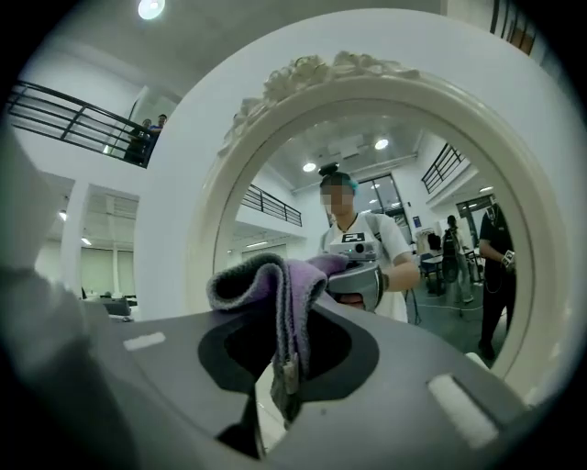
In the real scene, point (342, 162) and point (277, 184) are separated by 9.2 ft, point to point.
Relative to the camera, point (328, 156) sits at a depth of 16.0 ft.
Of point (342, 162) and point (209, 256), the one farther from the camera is point (342, 162).
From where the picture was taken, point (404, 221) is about 16.1 ft away.
